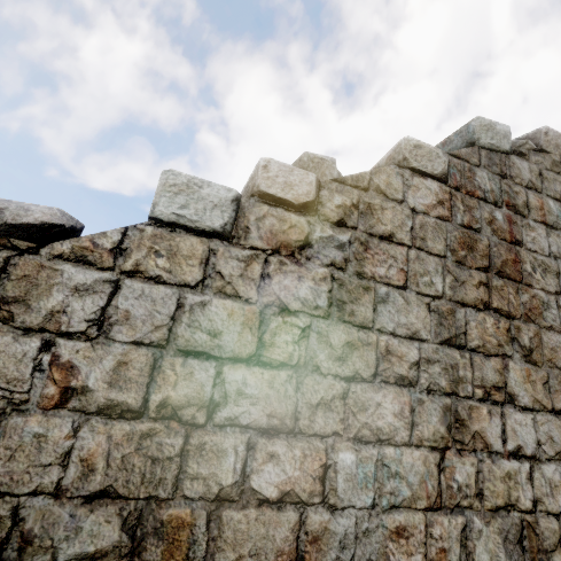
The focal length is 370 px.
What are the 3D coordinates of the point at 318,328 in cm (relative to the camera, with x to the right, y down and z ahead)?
(34, 41, 323)

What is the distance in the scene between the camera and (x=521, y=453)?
12.2 ft

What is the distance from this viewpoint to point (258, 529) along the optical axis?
271 centimetres

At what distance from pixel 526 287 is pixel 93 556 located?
479 cm

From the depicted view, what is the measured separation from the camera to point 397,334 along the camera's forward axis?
352 cm

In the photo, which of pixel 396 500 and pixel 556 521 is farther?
pixel 556 521

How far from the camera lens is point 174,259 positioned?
9.61 feet

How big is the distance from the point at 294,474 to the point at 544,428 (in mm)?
2874

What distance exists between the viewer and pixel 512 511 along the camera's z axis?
3.50 metres

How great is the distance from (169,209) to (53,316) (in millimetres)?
1104

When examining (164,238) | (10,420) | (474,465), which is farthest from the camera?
(474,465)

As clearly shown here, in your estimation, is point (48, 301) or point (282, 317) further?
point (282, 317)

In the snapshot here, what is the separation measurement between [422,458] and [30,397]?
307 centimetres

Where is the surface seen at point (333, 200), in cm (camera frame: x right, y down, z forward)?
(53, -81, 361)

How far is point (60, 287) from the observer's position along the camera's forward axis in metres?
2.61

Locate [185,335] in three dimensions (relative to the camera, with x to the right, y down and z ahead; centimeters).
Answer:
(-71, 40, 283)

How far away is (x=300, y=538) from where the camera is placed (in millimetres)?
2793

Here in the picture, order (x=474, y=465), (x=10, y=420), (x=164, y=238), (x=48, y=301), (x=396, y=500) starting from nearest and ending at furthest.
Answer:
(x=10, y=420)
(x=48, y=301)
(x=164, y=238)
(x=396, y=500)
(x=474, y=465)

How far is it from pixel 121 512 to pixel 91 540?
0.20 m

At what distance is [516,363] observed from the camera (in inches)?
157

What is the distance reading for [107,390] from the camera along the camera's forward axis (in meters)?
2.57

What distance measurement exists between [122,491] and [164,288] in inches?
52.8

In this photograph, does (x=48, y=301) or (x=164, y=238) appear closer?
(x=48, y=301)
